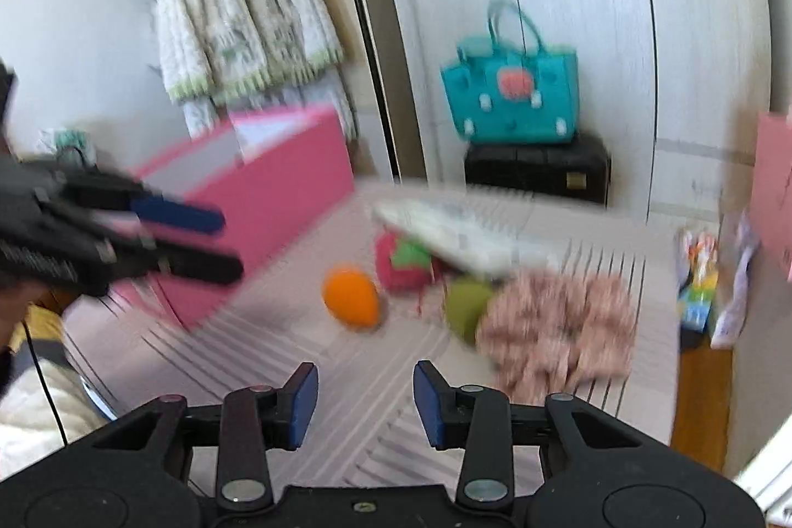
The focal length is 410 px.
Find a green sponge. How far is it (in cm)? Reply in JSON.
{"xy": [467, 299], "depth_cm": 24.9}
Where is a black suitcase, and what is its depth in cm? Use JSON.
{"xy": [575, 170], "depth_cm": 77.9}
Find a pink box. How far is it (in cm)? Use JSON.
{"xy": [275, 170], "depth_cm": 37.8}
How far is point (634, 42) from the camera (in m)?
0.687
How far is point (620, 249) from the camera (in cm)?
30.2
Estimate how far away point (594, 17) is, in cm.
70.5
